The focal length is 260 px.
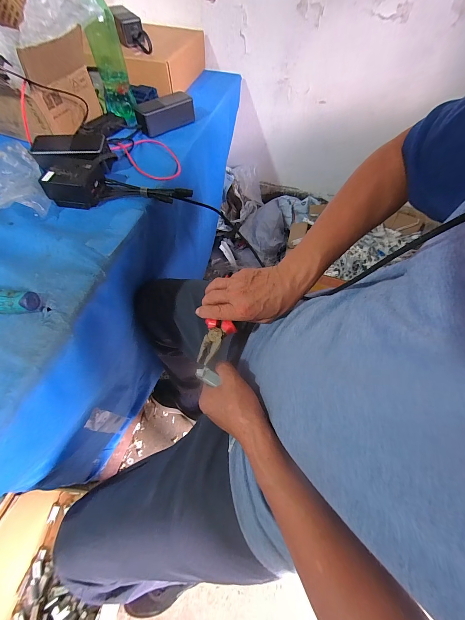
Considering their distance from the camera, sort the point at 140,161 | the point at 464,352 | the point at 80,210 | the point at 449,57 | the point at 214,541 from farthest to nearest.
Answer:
the point at 449,57 → the point at 140,161 → the point at 80,210 → the point at 214,541 → the point at 464,352

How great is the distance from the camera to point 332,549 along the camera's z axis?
0.224 meters

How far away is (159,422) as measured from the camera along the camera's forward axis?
2.903 ft

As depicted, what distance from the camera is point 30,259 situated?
39.5 centimetres

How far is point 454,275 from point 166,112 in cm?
64.0

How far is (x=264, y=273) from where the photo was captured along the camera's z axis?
0.367m

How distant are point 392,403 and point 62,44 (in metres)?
0.751

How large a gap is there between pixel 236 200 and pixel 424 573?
1.023 m

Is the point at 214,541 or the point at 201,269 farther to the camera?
the point at 201,269

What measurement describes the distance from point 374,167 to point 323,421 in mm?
316

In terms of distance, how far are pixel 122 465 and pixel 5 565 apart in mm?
301

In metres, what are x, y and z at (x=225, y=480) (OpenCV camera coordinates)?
(-0.009, 0.219, 0.337)

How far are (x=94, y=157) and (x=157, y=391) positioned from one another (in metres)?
0.677

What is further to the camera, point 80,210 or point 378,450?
point 80,210

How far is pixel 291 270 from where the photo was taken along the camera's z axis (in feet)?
1.167

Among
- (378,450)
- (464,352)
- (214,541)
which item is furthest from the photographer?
(214,541)

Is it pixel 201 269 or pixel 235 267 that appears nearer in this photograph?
pixel 201 269

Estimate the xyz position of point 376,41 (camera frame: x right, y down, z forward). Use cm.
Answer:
(36.2, -67.6, 64.5)

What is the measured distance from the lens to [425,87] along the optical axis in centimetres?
69.5

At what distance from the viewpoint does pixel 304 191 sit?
1028mm

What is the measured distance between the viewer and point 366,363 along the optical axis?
0.776ft

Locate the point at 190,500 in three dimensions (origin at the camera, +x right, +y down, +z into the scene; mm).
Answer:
(-53, 241, 333)

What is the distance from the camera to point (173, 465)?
0.375 metres
